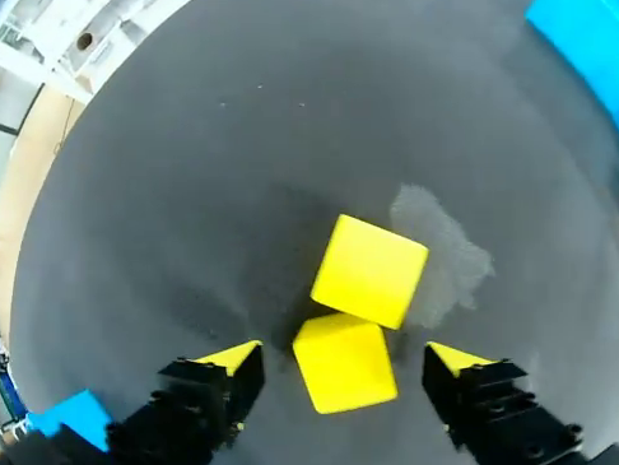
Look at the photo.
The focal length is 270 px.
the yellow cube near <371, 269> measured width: 3.2 cm
